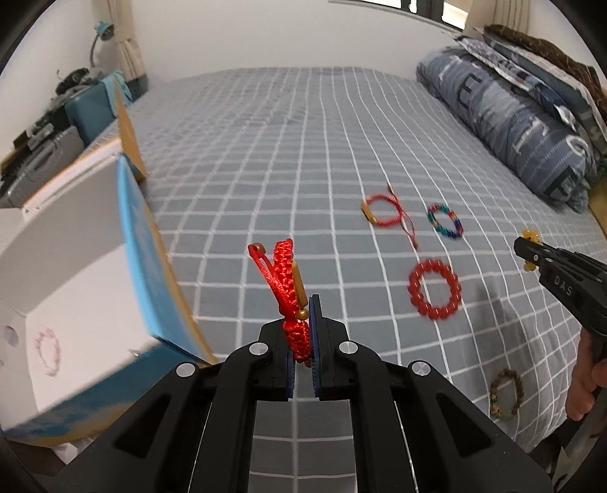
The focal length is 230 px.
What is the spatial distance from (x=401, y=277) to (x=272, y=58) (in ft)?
3.672

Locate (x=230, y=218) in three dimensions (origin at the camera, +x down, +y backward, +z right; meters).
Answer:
(-0.041, -0.297, -0.094)

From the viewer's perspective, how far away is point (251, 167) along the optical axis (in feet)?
1.264

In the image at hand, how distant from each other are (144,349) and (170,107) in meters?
0.941

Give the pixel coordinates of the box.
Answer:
[87, 288]

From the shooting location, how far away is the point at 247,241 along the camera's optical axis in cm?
27.0

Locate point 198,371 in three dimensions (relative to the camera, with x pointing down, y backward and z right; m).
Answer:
(0.040, -0.063, -0.033)

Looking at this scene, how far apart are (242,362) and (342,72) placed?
1.125 m

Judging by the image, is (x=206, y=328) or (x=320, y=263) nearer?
(x=206, y=328)

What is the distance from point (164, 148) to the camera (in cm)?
46.6

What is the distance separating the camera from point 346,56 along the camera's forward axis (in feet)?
2.644

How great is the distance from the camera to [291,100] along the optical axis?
0.662m

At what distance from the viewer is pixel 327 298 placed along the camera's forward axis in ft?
0.742

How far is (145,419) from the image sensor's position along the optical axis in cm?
4.0

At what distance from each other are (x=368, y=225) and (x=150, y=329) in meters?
0.263

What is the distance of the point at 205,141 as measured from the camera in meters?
0.475

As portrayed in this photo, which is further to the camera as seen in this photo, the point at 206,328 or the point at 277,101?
the point at 277,101

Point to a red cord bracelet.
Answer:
(288, 280)

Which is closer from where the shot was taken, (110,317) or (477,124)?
(110,317)
